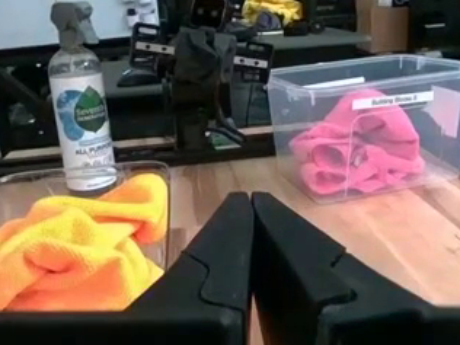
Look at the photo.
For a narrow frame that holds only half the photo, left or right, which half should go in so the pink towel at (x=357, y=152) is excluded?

Left

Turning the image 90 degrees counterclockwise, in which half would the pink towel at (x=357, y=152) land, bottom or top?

Top

